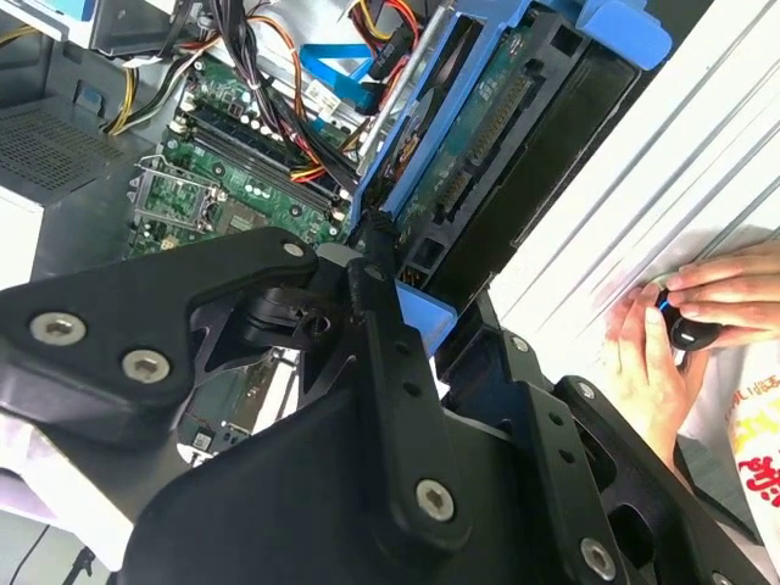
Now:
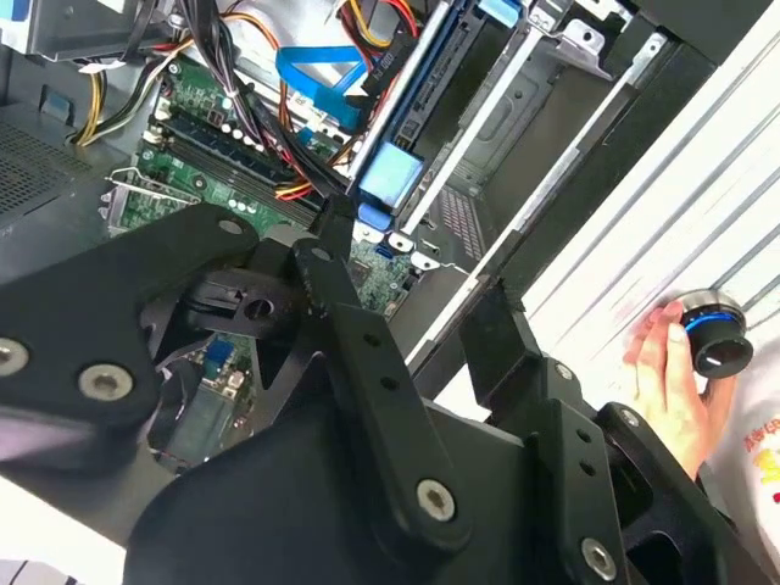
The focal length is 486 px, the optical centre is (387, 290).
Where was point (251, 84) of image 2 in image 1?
[271, 78]
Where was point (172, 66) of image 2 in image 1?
[197, 63]
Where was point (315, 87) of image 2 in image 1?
[334, 75]
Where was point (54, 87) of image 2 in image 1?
[88, 82]
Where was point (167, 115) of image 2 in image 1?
[192, 106]
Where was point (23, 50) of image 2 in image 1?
[86, 45]
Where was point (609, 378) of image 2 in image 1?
[595, 355]
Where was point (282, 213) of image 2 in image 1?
[293, 198]
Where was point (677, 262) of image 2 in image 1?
[653, 245]
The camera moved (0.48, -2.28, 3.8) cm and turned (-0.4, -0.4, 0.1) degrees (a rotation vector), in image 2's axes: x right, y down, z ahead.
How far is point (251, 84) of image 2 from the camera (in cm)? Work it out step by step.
Match in image 1: (271, 78)
Lens distortion: small
With the camera's turn undone = (271, 78) rotated by (0.4, 0.4, -0.1) degrees = (274, 75)
Disparity in x = 274 - 251 = 23 px
Pixels from centre = 274 - 387 = -113 px
Depth = (focal length * move right - pixels from centre * move ahead) / disparity = (486 * 0.48 - (-113) * 3.8) / 23 = (233.28 - (-429.4)) / 23 = 662.68 / 23 = 28.8 cm
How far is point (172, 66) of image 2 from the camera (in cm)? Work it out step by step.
Match in image 1: (197, 63)
Lens distortion: small
With the camera's turn undone = (197, 63) rotated by (0.4, 0.4, -0.1) degrees = (200, 60)
Disparity in x = 200 - 172 = 28 px
Pixels from centre = 200 - 387 = -187 px
Depth = (focal length * move right - pixels from centre * move ahead) / disparity = (486 * 0.48 - (-187) * 3.8) / 28 = (233.28 - (-710.6)) / 28 = 943.88 / 28 = 33.7 cm
